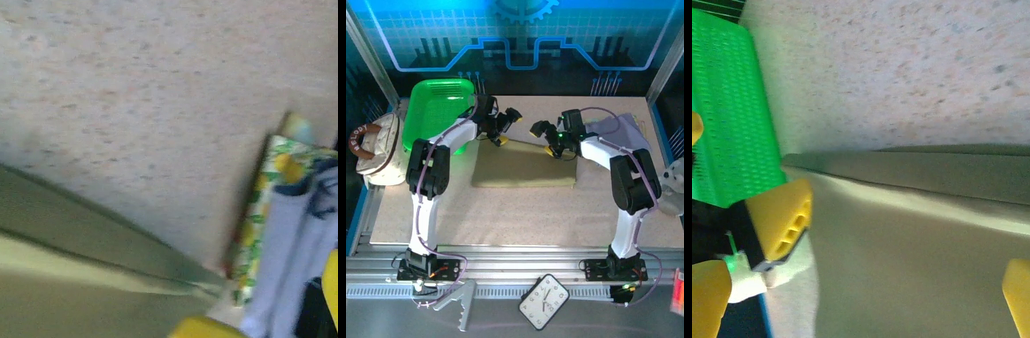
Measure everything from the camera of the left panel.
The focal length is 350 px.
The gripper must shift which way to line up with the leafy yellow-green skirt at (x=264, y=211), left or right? Right
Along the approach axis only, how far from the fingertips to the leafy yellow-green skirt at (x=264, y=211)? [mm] Roughly 212 mm
